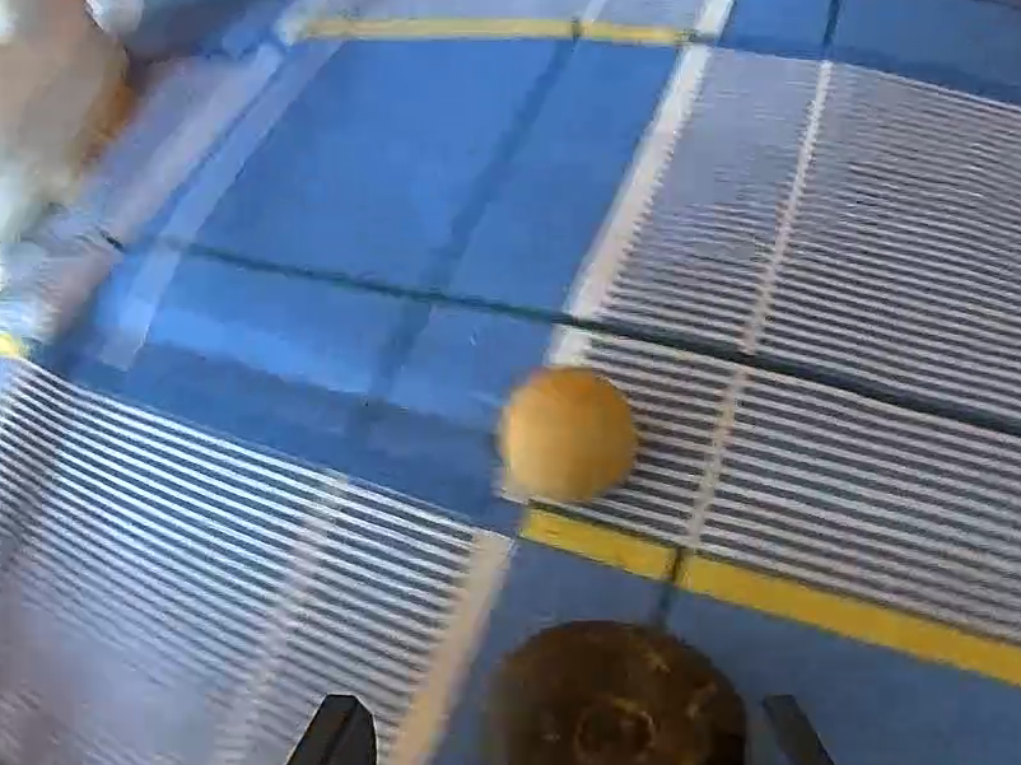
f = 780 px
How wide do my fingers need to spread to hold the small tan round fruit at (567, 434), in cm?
Something like 2.7 cm.

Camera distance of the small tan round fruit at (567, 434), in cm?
Its depth is about 14.7 cm.

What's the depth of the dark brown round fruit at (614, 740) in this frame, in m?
Maybe 0.121 m.

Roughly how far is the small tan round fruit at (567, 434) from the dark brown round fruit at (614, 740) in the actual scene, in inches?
Straight line: 2.3 in.

